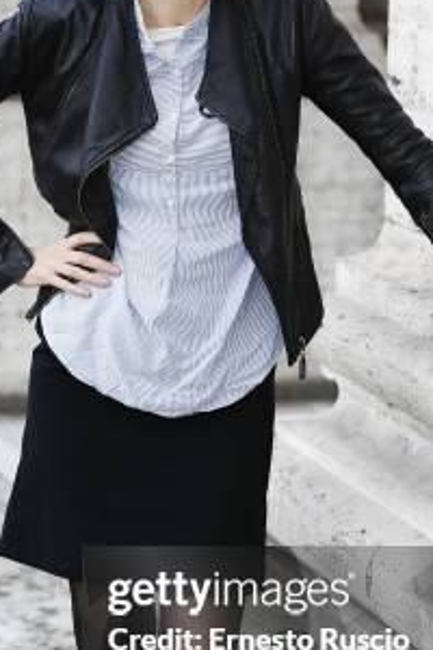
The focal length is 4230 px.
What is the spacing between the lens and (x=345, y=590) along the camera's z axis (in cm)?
637

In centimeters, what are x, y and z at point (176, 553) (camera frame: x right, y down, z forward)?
(-6, 32, 587)

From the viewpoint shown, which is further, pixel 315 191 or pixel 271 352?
pixel 315 191

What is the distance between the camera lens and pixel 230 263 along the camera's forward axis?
5808 millimetres

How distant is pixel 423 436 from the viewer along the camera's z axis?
6.33 meters

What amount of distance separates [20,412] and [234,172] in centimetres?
721

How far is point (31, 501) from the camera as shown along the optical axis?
5.98m

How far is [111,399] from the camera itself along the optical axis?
19.1 ft

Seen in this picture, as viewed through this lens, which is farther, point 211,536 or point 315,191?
point 315,191

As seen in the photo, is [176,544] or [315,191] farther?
[315,191]

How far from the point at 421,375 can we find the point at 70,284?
0.64 m

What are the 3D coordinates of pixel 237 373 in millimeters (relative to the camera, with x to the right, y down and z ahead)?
(28, 67, 5821)

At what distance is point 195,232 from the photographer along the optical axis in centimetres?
577

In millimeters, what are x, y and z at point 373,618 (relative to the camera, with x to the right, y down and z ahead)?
(232, 433, 6235)

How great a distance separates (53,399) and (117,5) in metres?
0.57

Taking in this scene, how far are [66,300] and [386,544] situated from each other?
63 cm

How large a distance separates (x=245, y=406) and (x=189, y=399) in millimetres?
117

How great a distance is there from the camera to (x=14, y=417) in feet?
42.2

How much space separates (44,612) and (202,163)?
3.98m

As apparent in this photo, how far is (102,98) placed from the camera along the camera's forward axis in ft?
18.6

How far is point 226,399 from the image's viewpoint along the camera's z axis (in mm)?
5812
